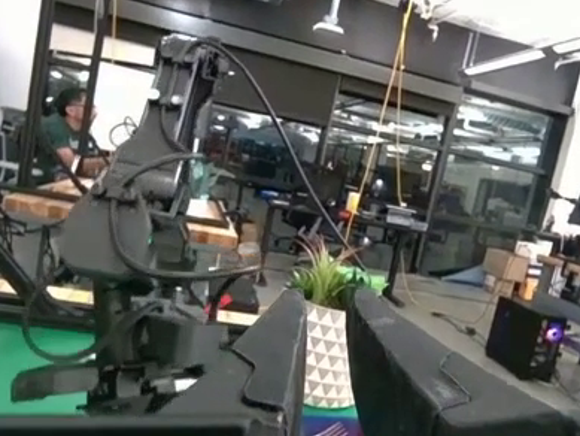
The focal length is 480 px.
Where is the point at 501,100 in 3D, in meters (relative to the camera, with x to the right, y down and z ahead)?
(2.180, -1.203, 4.975)

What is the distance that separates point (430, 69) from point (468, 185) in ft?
4.089

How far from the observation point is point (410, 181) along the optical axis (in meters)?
4.825

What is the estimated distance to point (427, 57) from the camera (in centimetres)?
474.0

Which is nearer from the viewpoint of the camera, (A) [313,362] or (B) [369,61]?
(A) [313,362]

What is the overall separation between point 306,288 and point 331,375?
0.109 m

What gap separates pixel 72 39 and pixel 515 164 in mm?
4349

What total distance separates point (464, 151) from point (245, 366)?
17.223ft

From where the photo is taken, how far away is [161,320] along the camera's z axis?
0.369 m

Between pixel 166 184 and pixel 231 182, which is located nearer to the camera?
pixel 166 184

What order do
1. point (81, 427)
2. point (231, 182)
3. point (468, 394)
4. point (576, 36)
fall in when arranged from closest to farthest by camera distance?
point (81, 427) → point (468, 394) → point (576, 36) → point (231, 182)

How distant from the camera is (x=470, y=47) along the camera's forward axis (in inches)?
187.56

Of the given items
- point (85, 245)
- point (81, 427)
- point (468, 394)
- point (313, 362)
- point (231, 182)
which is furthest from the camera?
point (231, 182)

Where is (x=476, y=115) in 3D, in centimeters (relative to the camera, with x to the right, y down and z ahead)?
(190.2, -104.0, 493.4)

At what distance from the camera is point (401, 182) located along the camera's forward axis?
480.6 centimetres

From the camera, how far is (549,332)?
10.078 feet

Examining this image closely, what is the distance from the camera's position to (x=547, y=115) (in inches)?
200.71

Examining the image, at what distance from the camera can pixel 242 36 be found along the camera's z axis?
14.208 ft

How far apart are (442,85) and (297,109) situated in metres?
1.497

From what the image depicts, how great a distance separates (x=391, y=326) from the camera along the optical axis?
0.083m

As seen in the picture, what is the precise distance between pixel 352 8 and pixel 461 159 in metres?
1.837

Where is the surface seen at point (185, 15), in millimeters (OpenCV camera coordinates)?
(-897, -1736, 4181)

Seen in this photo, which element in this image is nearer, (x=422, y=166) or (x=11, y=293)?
(x=11, y=293)
